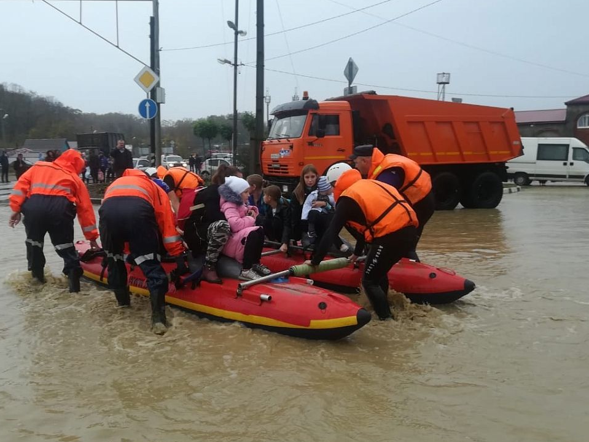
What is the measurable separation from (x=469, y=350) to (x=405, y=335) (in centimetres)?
60

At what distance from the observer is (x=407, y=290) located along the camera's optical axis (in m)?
6.02

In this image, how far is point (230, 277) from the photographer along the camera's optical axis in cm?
559

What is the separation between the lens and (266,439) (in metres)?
3.32

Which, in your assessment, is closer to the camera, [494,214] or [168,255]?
[168,255]

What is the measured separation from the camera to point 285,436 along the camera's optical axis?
335 centimetres

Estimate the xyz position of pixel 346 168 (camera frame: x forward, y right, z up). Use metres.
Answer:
(6.76, 0.62, 0.64)

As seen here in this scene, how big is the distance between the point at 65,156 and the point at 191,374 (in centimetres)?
367

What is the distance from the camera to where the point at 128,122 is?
231 ft

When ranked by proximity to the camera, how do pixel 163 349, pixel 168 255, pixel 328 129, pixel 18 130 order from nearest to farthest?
pixel 163 349
pixel 168 255
pixel 328 129
pixel 18 130

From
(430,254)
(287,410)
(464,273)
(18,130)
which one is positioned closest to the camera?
(287,410)

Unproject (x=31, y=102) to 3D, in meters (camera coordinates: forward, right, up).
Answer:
(76.53, -37.21, 16.70)

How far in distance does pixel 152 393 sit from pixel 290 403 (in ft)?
3.33

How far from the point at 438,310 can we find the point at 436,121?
1022 cm

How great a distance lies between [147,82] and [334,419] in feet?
34.5

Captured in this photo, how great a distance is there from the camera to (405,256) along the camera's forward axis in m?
6.65

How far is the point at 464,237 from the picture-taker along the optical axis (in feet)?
36.2

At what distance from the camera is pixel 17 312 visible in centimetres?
589

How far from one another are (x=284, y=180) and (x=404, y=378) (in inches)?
394

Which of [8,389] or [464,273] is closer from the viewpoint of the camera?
[8,389]

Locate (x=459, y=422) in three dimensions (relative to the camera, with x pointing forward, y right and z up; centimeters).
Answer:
(353, 104, -127)

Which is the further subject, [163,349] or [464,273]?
[464,273]

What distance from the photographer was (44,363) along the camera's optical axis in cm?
452
